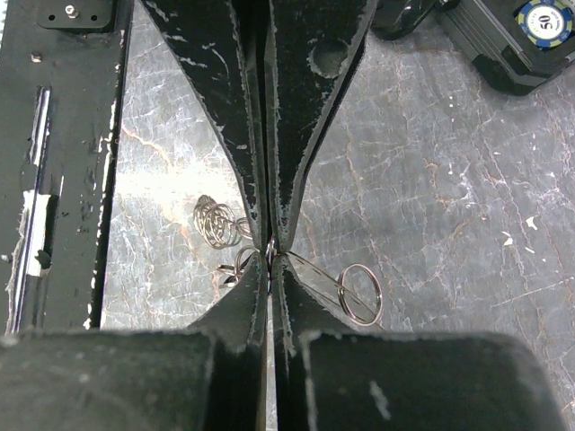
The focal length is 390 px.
The camera sees the surface at (169, 26) at a depth of 7.6 centimeters.
Measured in 3D, the distance from the surface at (225, 129) to the surface at (169, 26) is 2.8 centimeters.
The depth at the surface at (292, 225) is 13.1 centimeters.
Out of the surface at (225, 129) and the surface at (482, 310), closest to the camera is the surface at (225, 129).
The estimated depth of the surface at (10, 391) from the camera is 3.0 centimeters.
In this image, the depth of the surface at (471, 227) is roughly 32.1 centimeters.
From the viewpoint of this photo, the surface at (43, 129) is 33.4 centimeters away.
